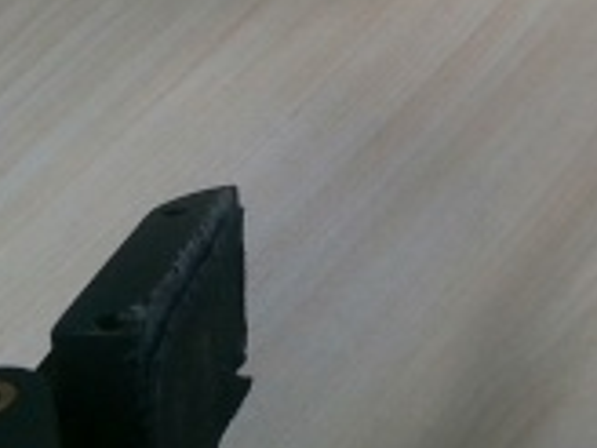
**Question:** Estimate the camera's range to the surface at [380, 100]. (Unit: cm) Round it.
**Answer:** 18 centimeters

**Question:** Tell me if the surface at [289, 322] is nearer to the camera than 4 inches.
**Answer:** No

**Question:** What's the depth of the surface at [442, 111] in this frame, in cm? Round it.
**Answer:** 18 centimeters

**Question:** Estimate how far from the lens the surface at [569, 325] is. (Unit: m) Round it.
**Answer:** 0.16 meters

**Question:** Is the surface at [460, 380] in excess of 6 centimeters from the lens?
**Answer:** Yes

